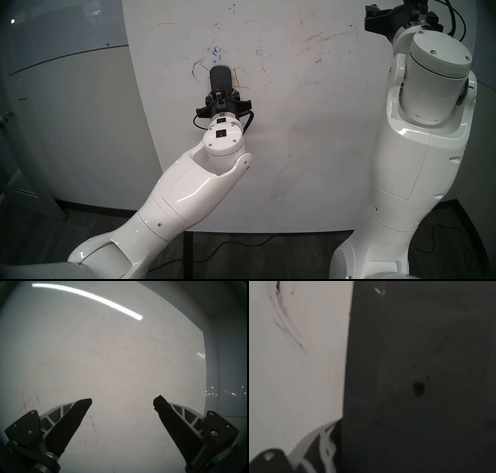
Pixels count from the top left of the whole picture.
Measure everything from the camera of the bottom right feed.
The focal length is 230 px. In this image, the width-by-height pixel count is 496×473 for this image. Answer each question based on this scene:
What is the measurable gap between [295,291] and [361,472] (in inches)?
3.52

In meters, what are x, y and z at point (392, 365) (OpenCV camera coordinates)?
(0.007, -0.004, 0.085)

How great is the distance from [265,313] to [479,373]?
108mm

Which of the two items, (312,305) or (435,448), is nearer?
(435,448)

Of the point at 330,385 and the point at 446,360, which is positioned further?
the point at 330,385

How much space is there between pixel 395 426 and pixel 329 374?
0.142ft

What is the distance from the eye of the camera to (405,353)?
83 millimetres

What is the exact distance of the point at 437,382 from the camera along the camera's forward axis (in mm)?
80

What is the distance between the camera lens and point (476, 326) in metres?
0.073

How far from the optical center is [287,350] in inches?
4.67

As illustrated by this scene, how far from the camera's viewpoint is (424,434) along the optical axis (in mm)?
85

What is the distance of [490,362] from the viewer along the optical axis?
7.3 centimetres

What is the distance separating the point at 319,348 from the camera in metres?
0.113

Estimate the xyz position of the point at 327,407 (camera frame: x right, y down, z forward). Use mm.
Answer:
(-22, 14, 114)

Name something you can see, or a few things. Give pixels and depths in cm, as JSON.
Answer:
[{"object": "dark grey eraser", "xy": [443, 369], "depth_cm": 7.9}]

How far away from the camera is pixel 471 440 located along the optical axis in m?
0.079

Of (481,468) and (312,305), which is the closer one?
(481,468)
